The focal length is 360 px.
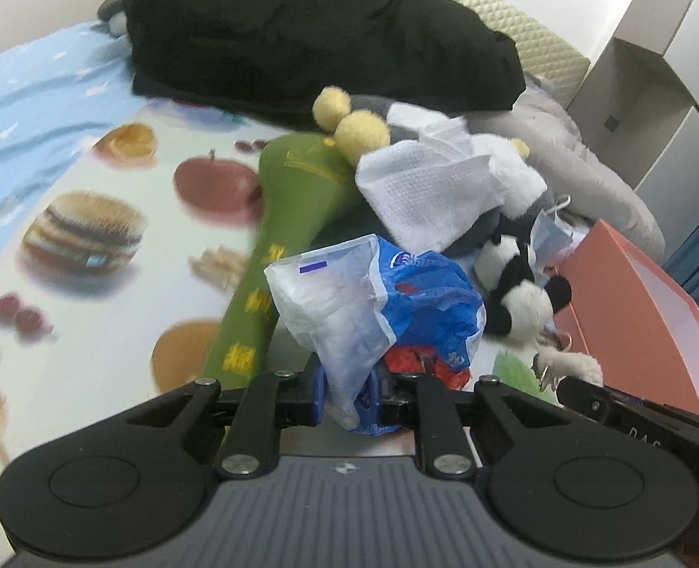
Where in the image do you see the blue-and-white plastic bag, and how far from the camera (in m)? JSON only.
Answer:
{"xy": [377, 304], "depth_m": 0.140}

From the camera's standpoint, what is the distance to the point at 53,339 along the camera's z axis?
0.149 meters

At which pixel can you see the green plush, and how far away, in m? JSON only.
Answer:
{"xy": [277, 242], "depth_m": 0.227}

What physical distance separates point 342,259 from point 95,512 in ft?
0.453

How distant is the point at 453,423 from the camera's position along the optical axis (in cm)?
7.6

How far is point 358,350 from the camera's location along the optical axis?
0.134 meters

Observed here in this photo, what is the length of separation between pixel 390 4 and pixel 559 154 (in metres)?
0.400

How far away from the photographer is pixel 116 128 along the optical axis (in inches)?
11.51

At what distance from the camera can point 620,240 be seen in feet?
1.150

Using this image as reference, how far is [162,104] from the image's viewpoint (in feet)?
1.152

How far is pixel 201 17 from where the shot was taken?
32.4cm

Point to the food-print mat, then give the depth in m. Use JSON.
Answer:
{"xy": [85, 261], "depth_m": 0.190}

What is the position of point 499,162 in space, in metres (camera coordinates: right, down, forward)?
(0.168, -0.135, 0.361)

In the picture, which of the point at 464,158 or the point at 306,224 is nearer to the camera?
the point at 306,224

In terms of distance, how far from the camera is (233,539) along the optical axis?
0.041 metres

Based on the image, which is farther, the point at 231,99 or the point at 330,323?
the point at 231,99

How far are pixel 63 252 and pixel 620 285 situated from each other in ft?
1.575

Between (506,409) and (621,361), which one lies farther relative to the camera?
(621,361)

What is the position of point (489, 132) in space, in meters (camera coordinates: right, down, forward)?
(0.224, -0.241, 0.507)
